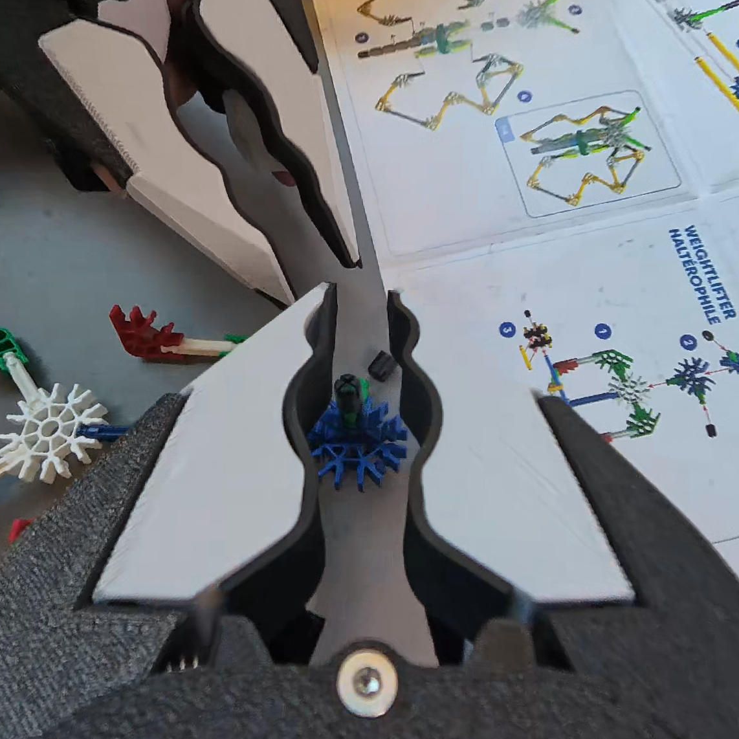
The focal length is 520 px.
Query: Does the spot at (x=418, y=345) lie farther from the camera than the spot at (x=578, y=136)?
Result: No
Query: Seen from the camera, which is farther off, the spot at (x=315, y=76) or the spot at (x=474, y=50)?
Result: spot at (x=474, y=50)
Query: How far into the scene is the spot at (x=676, y=207), counting from the camera in cm? Leave out the unit.
Result: 22.4
Query: Along the viewing direction, how far away is the spot at (x=676, y=205) in cm? Leave out the unit.
Result: 22.4
Query: What distance separates the spot at (x=70, y=264) from the camera in cm? Leave out the unit.
Result: 22.9
